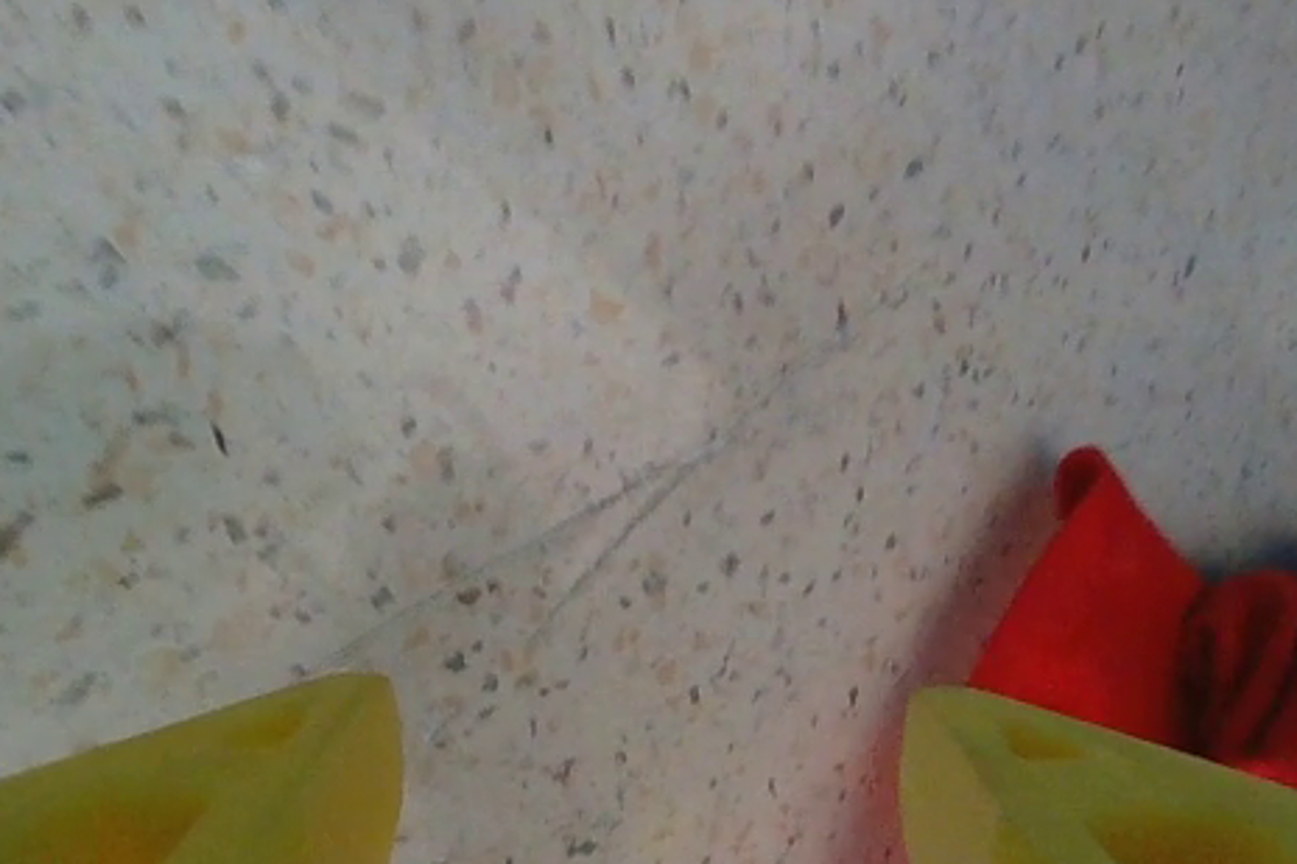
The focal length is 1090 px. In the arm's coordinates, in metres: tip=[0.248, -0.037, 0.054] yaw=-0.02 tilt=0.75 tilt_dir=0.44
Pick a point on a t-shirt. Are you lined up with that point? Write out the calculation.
T-shirt: at (1250, 650)
Spot straight below the gripper: (410, 585)
Gap right in the picture ≈ 0.173 m
Gap up in the picture ≈ -0.051 m
Picture right, in the arm's axes = (cos(yaw), sin(yaw)) = (cos(-0.02), sin(-0.02)) = (1.000, -0.020)
Picture up, in the arm's axes = (-sin(yaw), cos(yaw)) = (0.020, 1.000)
Move = gap right · picture right + gap up · picture up = 0.173 · (1.000, -0.020) + (-0.051) · (0.020, 1.000) = (0.172, -0.054) m
Target = tip + move = (0.248, -0.037) + (0.172, -0.054) = (0.420, -0.091) m
Length of the move = √(0.172² + (-0.054)²) = 0.180 m
Lined up (within 0.02 m)? 0.180 ≥ 0.02, so no
